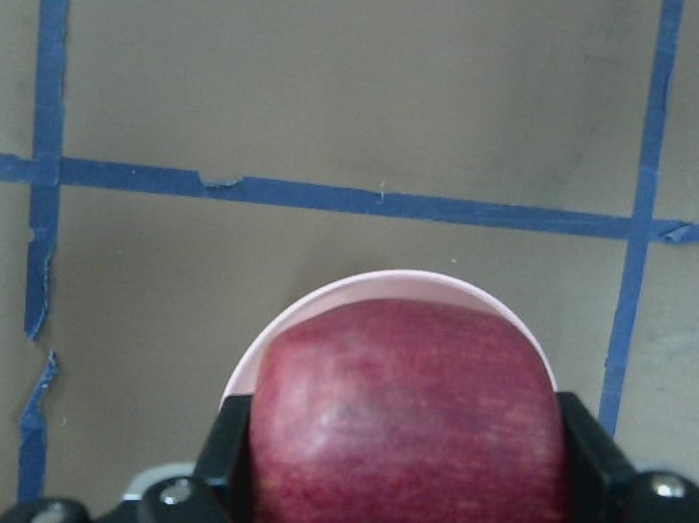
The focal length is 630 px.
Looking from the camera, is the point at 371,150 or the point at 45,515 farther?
the point at 371,150

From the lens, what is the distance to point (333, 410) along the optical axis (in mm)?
124

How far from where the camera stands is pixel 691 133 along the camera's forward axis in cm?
27.7

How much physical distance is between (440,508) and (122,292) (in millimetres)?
166

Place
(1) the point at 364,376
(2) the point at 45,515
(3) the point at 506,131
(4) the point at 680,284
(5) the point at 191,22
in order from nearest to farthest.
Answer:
(2) the point at 45,515 → (1) the point at 364,376 → (5) the point at 191,22 → (3) the point at 506,131 → (4) the point at 680,284

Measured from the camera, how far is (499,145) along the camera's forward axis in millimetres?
262

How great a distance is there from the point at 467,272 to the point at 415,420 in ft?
0.498

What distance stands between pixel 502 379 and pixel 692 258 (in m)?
0.201

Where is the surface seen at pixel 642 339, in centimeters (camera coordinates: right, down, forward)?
(13.3, 3.6, 28.6)

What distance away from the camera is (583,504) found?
12.0 cm

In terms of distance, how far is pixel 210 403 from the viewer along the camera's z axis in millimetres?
254

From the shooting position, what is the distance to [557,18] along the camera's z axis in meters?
0.260

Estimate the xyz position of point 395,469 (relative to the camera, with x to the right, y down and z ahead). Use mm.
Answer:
(9, 39, 119)

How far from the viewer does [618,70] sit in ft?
0.878

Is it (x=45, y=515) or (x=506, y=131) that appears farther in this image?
(x=506, y=131)

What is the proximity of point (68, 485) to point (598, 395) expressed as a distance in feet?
0.750

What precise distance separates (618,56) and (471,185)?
0.275ft

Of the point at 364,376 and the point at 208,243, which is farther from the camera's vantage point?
the point at 208,243

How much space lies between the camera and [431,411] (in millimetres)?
123

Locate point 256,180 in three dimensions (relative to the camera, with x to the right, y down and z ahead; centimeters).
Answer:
(-3.6, -3.1, 24.6)

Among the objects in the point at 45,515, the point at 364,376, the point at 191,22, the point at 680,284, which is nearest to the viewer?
the point at 45,515

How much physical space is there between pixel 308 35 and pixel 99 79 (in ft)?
0.258

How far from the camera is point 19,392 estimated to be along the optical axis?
240 mm
